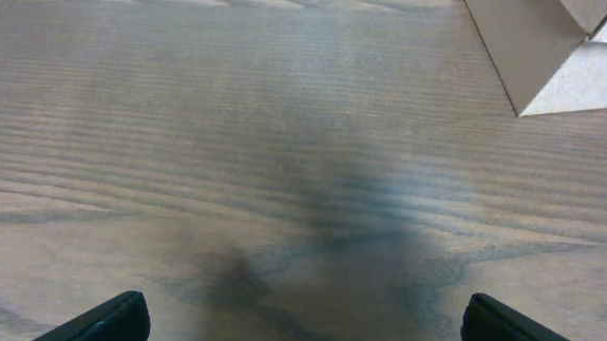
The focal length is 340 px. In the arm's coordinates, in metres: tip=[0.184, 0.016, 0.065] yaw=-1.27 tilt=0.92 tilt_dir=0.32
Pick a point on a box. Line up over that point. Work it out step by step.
Box: at (564, 54)
Where the gripper would land: (303, 332)
Gap right in the image ~ 0.133 m
Gap up in the image ~ 0.129 m
Image right, in the arm's axes = (cos(yaw), sin(yaw)) = (cos(-1.27), sin(-1.27)) = (0.296, -0.955)
Image up, in the arm's axes = (-sin(yaw), cos(yaw)) = (0.955, 0.296)
Move = gap right * image right + gap up * image up = 0.133 * (0.296, -0.955) + 0.129 * (0.955, 0.296) = (0.163, -0.089) m
New position = tip + move = (0.184, 0.016) + (0.163, -0.089) = (0.347, -0.073) m
Distance to move = sqrt(0.163**2 + (-0.089)**2) = 0.186 m
Lined up before the move (within 0.02 m)? 0.186 >= 0.02, so no
